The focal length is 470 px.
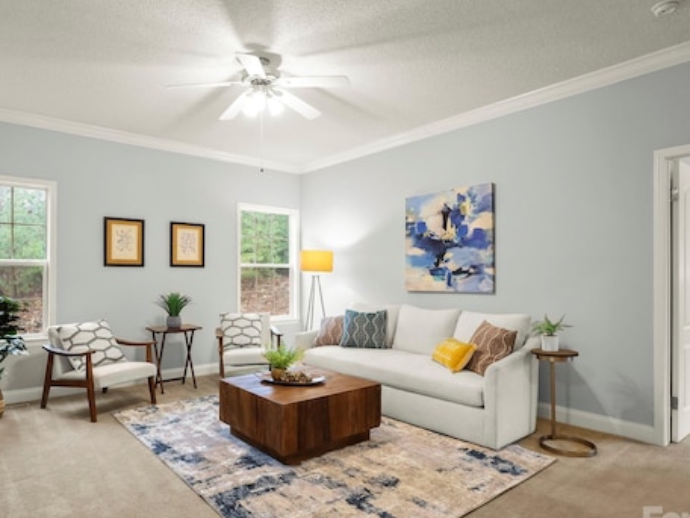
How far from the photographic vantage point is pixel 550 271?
13.4 ft

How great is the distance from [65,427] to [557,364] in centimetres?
403

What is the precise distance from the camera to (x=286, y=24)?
115 inches

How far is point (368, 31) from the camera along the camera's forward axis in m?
3.05

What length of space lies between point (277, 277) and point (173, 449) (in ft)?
11.5

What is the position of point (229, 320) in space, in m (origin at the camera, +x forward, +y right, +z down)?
(5.33, -1.34, 0.71)

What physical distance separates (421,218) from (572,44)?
7.02 ft

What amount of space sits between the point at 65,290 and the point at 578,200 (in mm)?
4817

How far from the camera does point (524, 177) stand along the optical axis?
4279 millimetres

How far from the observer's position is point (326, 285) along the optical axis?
20.6 feet

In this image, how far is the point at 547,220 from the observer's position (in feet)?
13.5

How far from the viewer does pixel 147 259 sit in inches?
206

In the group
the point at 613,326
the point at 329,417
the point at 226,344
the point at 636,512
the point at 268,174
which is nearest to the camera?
the point at 636,512

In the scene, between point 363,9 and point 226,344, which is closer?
point 363,9

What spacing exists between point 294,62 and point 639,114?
8.33ft

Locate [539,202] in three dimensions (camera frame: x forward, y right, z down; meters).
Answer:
(4.18, 1.65, -0.48)

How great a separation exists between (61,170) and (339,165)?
3186 mm

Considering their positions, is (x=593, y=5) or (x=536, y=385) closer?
(x=593, y=5)

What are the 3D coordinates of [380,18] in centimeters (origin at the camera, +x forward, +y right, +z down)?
(291, 20, -144)

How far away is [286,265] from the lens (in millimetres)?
6650

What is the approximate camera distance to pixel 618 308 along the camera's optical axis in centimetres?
369

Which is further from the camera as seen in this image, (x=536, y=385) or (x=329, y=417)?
(x=536, y=385)

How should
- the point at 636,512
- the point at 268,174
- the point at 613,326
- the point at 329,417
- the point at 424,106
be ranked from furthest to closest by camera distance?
the point at 268,174
the point at 424,106
the point at 613,326
the point at 329,417
the point at 636,512
